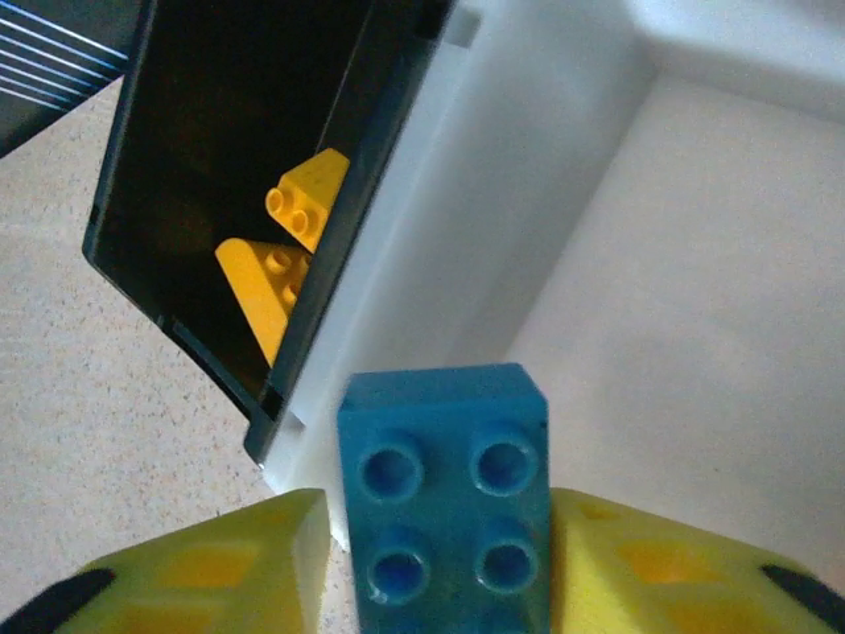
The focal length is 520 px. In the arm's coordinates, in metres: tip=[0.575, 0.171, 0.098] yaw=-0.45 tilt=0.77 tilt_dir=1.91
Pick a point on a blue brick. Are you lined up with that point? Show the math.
Blue brick: at (442, 490)
Spot straight below the gripper: (432, 514)
Gap right in the image ≈ 0.010 m
Gap up in the image ≈ 0.008 m
Image right, in the arm's axes = (cos(yaw), sin(yaw)) = (cos(-0.45), sin(-0.45)) = (0.900, -0.435)
Image up, in the arm's axes = (-sin(yaw), cos(yaw)) = (0.435, 0.900)
Move = gap right × image right + gap up × image up = 0.010 × (0.900, -0.435) + 0.008 × (0.435, 0.900) = (0.012, 0.003) m
Goal = tip + move = (0.575, 0.171) + (0.012, 0.003) = (0.587, 0.174) m
Length of the move = √(0.012² + 0.003²) = 0.012 m
Lined up (within 0.02 m)? 0.012 < 0.02, so yes
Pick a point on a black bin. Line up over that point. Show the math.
Black bin: at (200, 119)
Spot straight below the gripper: (432, 514)
Gap right in the image ≈ -0.119 m
Gap up in the image ≈ 0.116 m
Image right, in the arm's axes = (cos(yaw), sin(yaw)) = (cos(-0.45), sin(-0.45)) = (0.900, -0.435)
Image up, in the arm's axes = (-sin(yaw), cos(yaw)) = (0.435, 0.900)
Move = gap right × image right + gap up × image up = -0.119 × (0.900, -0.435) + 0.116 × (0.435, 0.900) = (-0.057, 0.156) m
Goal = tip + move = (0.575, 0.171) + (-0.057, 0.156) = (0.518, 0.327) m
Length of the move = √((-0.057)² + 0.156²) = 0.166 m
Lined up to begin with (within 0.02 m)? 0.166 ≥ 0.02, so no
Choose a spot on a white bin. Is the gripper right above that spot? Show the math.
White bin: at (502, 185)
Spot straight below the gripper: (432, 514)
Gap right in the image ≈ -0.001 m
Gap up in the image ≈ 0.069 m
Image right, in the arm's axes = (cos(yaw), sin(yaw)) = (cos(-0.45), sin(-0.45)) = (0.900, -0.435)
Image up, in the arm's axes = (-sin(yaw), cos(yaw)) = (0.435, 0.900)
Move = gap right × image right + gap up × image up = -0.001 × (0.900, -0.435) + 0.069 × (0.435, 0.900) = (0.029, 0.063) m
Goal = tip + move = (0.575, 0.171) + (0.029, 0.063) = (0.604, 0.234) m
Length of the move = √(0.029² + 0.063²) = 0.069 m
Lined up (within 0.02 m)? 0.069 ≥ 0.02, so no
